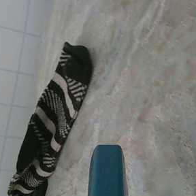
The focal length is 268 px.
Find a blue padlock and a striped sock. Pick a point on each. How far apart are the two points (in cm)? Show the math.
Blue padlock: at (106, 180), depth ≈ 9.1 cm
Striped sock: at (48, 139), depth ≈ 30.9 cm
Difference in the image plane ≈ 6.3 cm
Depth difference = 30.9 - 9.1 = 21.8 cm
Distance = sqrt(difference in the image plane^2 + depth difference^2) = sqrt(6.3^2 + 21.8^2) = 22.7 cm
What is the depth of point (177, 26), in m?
0.151
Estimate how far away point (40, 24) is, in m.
0.575
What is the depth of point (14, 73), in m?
0.559
